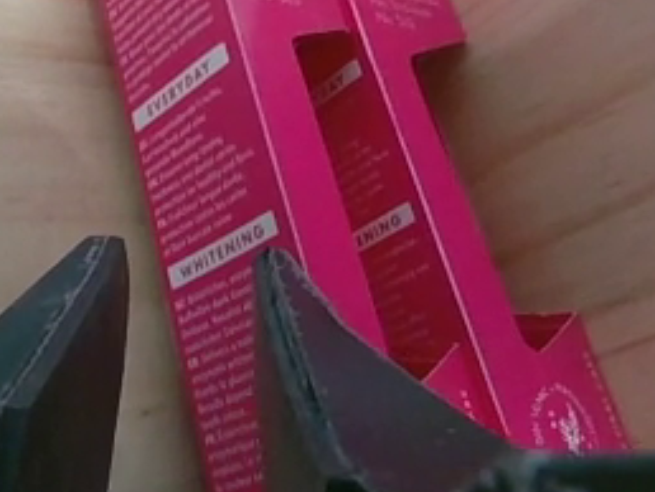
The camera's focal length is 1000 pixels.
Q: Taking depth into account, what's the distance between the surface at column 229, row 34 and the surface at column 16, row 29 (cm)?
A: 4.5 centimeters.
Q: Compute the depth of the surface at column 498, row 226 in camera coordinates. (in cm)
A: 21.3 centimeters.
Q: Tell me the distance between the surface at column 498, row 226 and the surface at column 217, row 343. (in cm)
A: 7.5 centimeters.
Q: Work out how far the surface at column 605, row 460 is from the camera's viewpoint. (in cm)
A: 3.6 centimeters.
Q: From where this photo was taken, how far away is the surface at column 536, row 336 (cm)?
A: 19.1 centimeters.
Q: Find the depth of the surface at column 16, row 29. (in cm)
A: 17.8 centimeters.
